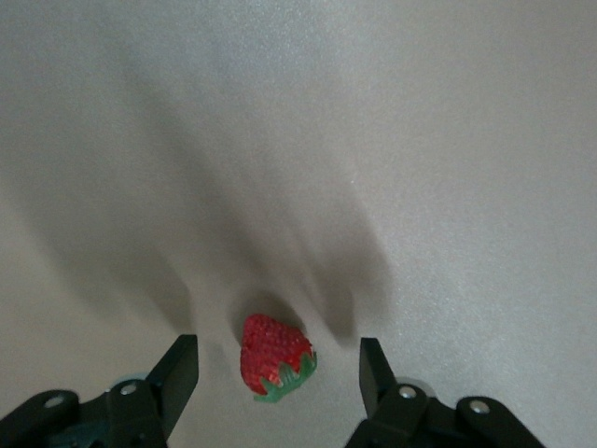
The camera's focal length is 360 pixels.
- grip width for the strawberry @ column 278, row 358 (inches): 1.2
